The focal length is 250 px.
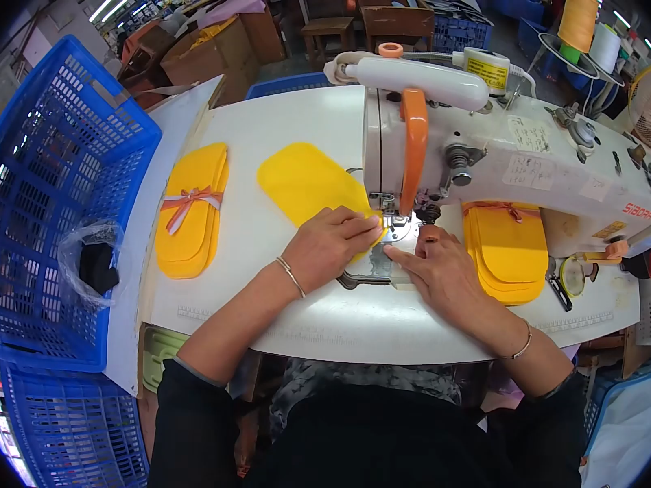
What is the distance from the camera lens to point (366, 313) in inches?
12.40

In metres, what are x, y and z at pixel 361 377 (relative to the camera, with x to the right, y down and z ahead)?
(0.073, 0.272, 0.456)

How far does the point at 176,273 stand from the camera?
37.9cm

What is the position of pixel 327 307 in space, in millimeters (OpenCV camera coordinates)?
(2, 85, 327)

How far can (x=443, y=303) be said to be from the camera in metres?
0.257

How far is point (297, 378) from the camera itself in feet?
1.565

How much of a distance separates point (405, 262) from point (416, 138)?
206mm

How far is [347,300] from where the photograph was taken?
0.327 m

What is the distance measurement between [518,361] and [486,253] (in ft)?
0.489

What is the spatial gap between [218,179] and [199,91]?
428 mm

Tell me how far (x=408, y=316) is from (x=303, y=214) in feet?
0.682

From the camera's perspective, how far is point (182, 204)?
0.393 metres

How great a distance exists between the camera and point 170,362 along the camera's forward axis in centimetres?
26.9

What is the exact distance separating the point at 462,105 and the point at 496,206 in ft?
0.794

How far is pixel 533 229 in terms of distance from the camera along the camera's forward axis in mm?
264

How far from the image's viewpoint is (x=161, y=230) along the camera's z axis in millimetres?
385

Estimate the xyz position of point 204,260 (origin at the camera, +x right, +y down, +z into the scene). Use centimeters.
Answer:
(-19.6, 2.7, 37.2)
